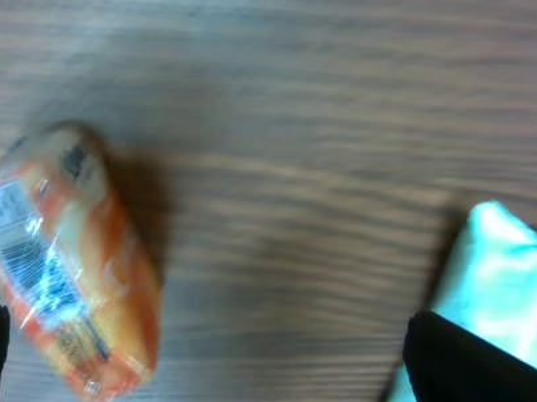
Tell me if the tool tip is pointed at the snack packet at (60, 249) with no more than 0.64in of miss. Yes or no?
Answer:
No.
